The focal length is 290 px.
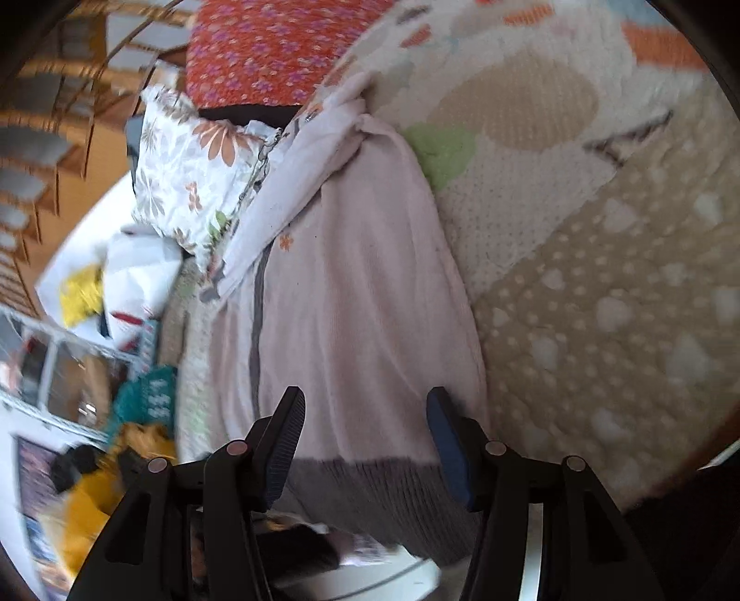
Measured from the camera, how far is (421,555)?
9.7cm

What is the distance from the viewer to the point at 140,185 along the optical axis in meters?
0.488

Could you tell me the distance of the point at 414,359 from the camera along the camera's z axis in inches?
4.93

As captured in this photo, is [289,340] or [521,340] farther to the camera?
[289,340]

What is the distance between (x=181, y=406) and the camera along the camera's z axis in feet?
1.733

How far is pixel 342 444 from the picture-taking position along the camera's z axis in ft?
0.440

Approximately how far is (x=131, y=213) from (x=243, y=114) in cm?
44.1

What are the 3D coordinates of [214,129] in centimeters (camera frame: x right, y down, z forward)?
(-32.1, -39.7, 44.2)

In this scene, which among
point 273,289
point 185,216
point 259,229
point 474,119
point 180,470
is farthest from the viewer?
point 185,216

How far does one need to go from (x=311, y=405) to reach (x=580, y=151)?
19.3 cm

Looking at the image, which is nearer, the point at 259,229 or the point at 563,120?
the point at 563,120

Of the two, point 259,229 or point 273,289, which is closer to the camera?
point 273,289

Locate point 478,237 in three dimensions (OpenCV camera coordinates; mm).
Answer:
(50, -36, 117)

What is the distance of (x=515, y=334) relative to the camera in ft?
0.317

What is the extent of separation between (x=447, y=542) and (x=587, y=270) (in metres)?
0.120

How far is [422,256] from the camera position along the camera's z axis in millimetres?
135

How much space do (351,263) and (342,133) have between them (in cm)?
14.2

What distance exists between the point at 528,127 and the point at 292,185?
0.232 metres

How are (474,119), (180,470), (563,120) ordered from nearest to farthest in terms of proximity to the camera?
(180,470) → (563,120) → (474,119)

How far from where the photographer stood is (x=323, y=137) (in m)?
0.241

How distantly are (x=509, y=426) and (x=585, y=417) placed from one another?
3.0 centimetres

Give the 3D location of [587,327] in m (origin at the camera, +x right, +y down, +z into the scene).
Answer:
(0.075, 0.004, 0.076)

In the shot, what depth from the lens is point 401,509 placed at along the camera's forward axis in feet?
0.349
